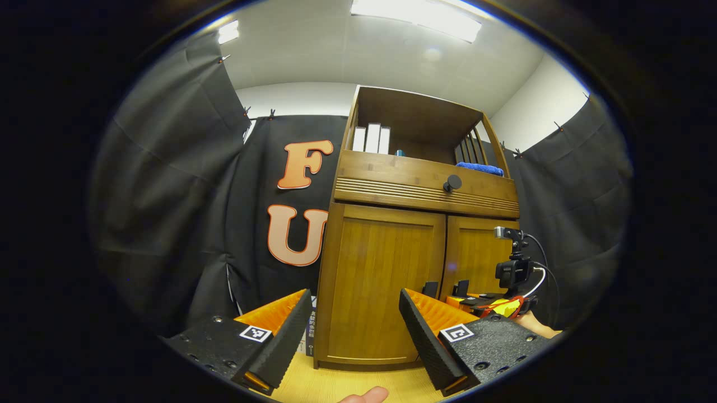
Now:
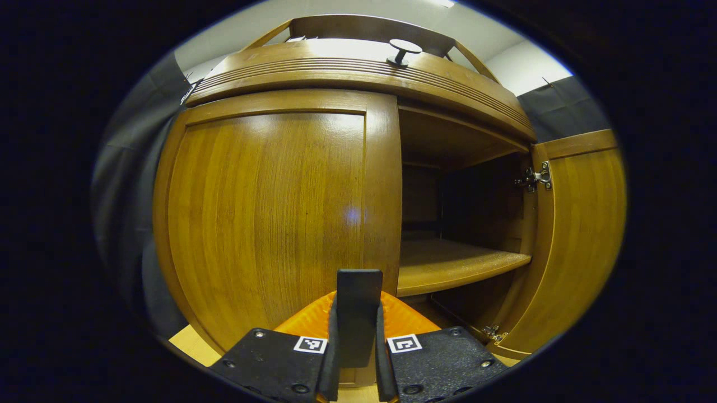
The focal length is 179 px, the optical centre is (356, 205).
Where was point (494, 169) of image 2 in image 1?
hidden
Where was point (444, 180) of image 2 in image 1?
hidden
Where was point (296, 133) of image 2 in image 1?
[408, 234]
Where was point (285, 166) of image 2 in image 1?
[405, 246]
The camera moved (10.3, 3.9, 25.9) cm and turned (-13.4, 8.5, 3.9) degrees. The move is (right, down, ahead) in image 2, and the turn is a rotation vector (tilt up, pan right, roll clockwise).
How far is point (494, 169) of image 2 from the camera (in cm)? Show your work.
In image 1: hidden, so can't triangulate
Estimated depth ≈ 29.0 cm
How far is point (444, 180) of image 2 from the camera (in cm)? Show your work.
In image 1: hidden, so can't triangulate
Estimated depth ≈ 49.5 cm
